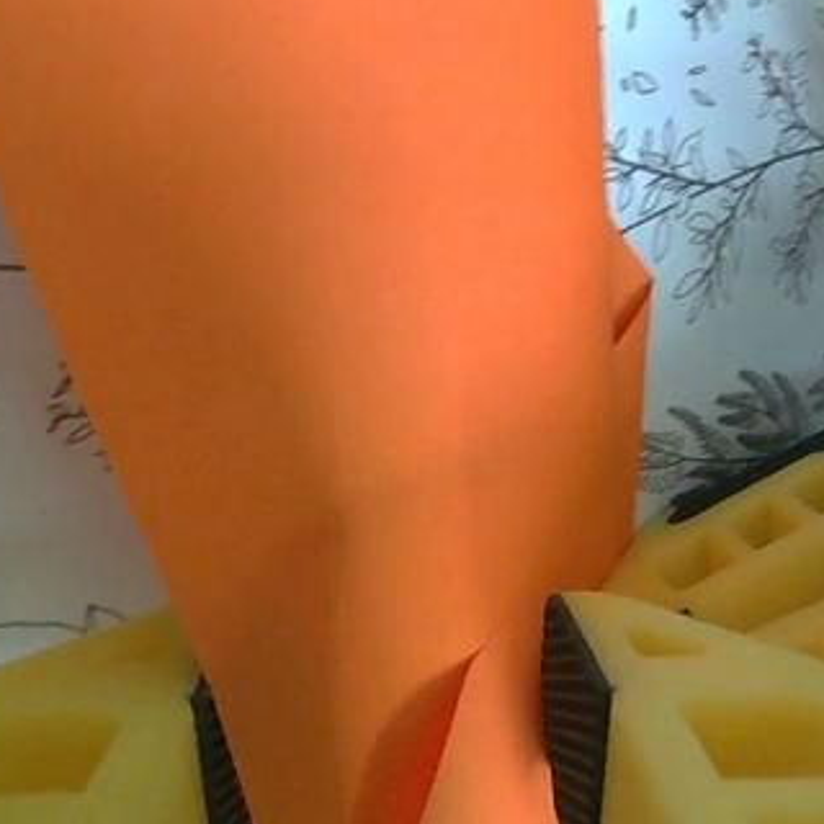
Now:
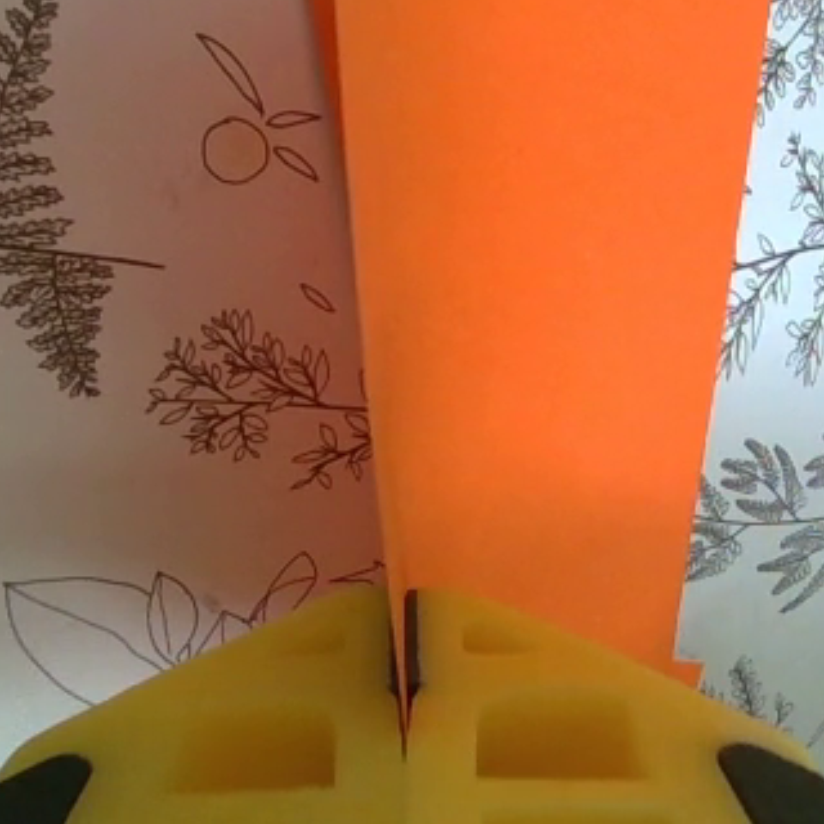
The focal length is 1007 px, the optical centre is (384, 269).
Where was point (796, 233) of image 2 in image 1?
[769, 142]
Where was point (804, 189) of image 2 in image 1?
[772, 93]
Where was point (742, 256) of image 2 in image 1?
[712, 174]
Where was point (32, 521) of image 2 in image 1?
out of view
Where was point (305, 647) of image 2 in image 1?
on the gripper
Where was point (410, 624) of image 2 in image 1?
on the gripper
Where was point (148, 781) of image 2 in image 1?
on the gripper
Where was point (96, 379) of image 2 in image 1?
out of view
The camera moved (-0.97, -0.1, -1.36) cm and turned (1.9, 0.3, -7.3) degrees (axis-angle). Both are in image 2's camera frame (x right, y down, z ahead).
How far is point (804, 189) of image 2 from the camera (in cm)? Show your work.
Same point in image 1: (772, 93)
Lens distortion: small
With the camera's turn undone = (772, 93) rotated by (-1.9, -0.3, 7.3) degrees = (781, 177)
Disparity in x = 781 - 804 = -23 px
Pixels from centre = 781 - 384 = 397 px
Depth = (focal length · move right - pixels from centre · move ahead) / disparity = (1007 · (-0.97) - 397 · (-1.36)) / (-23) = (-976.79 - (-539.92)) / (-23) = -436.87 / (-23) = 19.0 cm
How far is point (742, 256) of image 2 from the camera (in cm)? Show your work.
Same point in image 1: (712, 174)
Lens distortion: small
With the camera's turn undone = (712, 174) rotated by (-1.9, -0.3, 7.3) degrees = (713, 250)
Disparity in x = 713 - 742 = -29 px
Pixels from centre = 713 - 384 = 329 px
Depth = (focal length · move right - pixels from centre · move ahead) / disparity = (1007 · (-0.97) - 329 · (-1.36)) / (-29) = (-976.79 - (-447.44)) / (-29) = -529.35 / (-29) = 18.3 cm
